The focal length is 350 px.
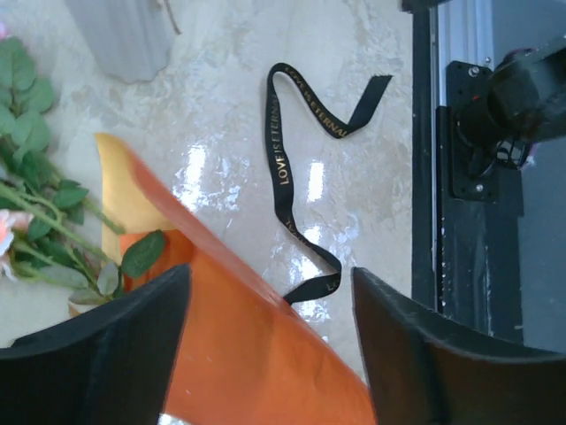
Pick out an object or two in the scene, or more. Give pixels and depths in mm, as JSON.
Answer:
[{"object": "table", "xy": [239, 133], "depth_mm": 410}, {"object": "black mounting rail", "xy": [442, 177], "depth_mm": 452}]

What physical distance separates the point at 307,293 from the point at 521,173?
1.138 ft

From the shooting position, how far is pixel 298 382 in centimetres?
32.2

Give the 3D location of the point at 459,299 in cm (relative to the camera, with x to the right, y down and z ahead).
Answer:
(21.2, 10.5, 42.5)

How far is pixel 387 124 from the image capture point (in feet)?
1.492

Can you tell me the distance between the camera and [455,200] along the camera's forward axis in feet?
1.473

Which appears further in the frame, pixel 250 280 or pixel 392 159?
pixel 392 159

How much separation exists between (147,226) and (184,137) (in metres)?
0.109

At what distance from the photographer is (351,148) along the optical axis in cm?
43.7

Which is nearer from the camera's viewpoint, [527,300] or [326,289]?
[326,289]

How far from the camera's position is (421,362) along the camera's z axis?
0.072 m

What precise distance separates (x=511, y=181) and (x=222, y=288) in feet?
1.353

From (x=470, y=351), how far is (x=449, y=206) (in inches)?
16.71

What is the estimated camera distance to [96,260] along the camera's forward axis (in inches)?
13.58

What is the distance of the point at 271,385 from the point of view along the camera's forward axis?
314 mm

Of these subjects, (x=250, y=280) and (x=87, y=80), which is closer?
(x=250, y=280)

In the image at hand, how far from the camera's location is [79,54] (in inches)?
15.24

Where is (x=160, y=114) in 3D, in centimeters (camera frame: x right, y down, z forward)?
(-14.7, -11.6, 39.4)
